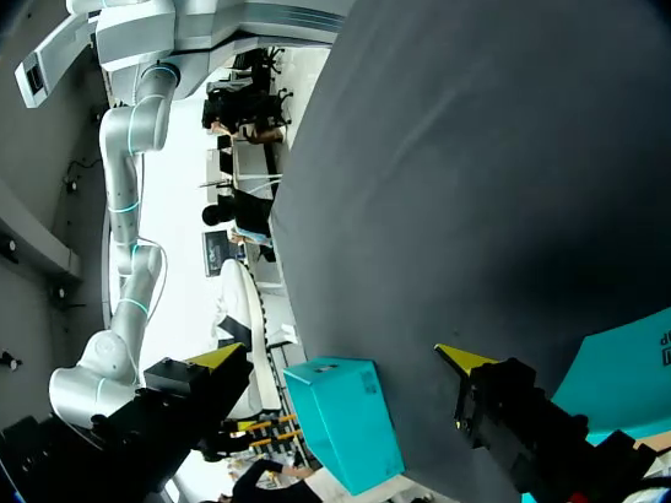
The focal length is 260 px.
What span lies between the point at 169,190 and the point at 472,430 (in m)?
3.976

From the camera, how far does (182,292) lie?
9.281 ft

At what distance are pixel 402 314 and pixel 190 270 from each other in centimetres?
323.3

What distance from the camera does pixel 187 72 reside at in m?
0.547

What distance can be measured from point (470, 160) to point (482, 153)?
0.018 meters

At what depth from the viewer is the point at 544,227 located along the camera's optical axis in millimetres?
181

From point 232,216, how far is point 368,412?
1.948 metres

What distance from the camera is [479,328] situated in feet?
0.868

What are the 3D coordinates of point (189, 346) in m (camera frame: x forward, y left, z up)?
(2.674, 1.800, -1.167)

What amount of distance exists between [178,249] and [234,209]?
1568 mm

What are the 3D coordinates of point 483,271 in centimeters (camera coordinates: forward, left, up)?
(25.3, -16.4, -2.2)

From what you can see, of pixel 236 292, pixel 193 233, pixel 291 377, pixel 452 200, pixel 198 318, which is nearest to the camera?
pixel 452 200

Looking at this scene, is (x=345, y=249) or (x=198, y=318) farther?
(x=198, y=318)

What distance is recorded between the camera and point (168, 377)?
0.062 m

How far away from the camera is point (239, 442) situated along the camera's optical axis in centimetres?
173.3

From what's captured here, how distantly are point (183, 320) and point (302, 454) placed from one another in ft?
7.006

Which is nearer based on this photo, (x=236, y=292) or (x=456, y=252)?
(x=456, y=252)

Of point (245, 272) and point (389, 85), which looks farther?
point (245, 272)

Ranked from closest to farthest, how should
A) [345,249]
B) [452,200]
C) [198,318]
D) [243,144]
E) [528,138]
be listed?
[528,138] → [452,200] → [345,249] → [198,318] → [243,144]

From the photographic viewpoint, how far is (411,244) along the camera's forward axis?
0.360 meters

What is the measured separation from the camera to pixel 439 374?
330 mm

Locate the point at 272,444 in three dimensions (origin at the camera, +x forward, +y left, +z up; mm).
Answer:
(2153, 681, -2067)

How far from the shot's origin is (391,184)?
0.379 meters
